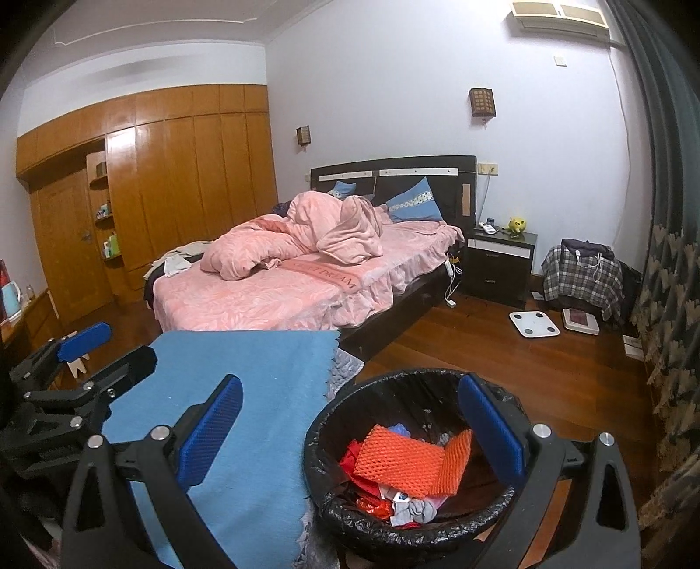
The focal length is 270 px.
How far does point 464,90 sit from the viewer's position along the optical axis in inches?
60.23

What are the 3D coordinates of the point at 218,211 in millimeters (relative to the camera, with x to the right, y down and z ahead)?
(-1719, -1135, 3077)

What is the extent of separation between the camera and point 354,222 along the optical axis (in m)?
1.280

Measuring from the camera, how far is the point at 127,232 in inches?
87.42

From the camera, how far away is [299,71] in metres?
2.489

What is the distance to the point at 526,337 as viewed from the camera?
4.350ft

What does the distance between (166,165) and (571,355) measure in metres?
4.100

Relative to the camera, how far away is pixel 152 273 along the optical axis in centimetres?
152.1

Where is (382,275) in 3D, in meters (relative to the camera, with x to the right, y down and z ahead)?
(0.157, -0.112, 1.291)

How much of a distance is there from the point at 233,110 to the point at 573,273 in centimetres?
411.8

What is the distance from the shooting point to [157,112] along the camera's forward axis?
6.492 ft

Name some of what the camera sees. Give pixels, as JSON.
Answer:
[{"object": "orange net", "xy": [406, 463]}]

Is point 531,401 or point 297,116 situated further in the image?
point 297,116

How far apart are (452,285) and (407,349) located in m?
0.714

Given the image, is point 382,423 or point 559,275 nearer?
point 382,423

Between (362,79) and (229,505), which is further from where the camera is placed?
(362,79)

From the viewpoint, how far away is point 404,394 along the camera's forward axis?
485 millimetres

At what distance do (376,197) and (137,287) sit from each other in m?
2.913
